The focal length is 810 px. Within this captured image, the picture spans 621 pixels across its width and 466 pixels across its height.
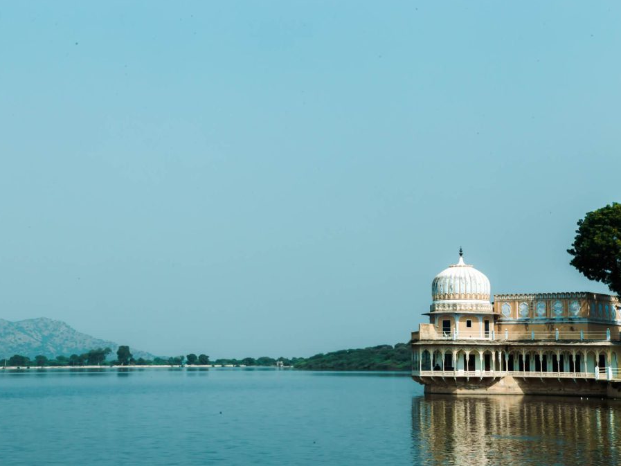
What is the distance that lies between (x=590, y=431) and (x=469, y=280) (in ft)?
109

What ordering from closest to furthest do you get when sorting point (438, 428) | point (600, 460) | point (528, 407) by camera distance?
point (600, 460) → point (438, 428) → point (528, 407)

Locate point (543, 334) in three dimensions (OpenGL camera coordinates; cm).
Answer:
(2258, -984, -7769)

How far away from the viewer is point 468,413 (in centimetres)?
5907

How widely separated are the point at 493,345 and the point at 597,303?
1117 centimetres

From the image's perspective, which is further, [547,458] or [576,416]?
[576,416]

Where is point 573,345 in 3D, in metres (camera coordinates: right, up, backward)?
(24.07, -10.32, -73.42)

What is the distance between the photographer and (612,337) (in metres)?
78.7

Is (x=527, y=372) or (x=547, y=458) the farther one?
(x=527, y=372)

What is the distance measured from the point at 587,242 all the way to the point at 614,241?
2.41 m

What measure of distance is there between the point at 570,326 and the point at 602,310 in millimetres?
4817

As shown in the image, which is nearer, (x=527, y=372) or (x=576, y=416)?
(x=576, y=416)

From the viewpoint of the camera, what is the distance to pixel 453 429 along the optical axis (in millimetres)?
49613

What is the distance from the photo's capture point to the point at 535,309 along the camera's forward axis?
259ft

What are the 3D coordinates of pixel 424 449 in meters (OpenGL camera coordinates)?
(5.92, -11.25, -41.94)

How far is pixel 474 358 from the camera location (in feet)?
258

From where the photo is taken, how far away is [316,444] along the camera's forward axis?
45.6m

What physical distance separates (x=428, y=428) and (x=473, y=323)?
30.1 metres

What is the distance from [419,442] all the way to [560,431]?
896cm

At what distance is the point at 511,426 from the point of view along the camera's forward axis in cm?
4980

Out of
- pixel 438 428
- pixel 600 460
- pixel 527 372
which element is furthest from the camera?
pixel 527 372

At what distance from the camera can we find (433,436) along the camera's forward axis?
4683cm

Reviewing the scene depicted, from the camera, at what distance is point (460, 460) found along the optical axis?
37703 millimetres
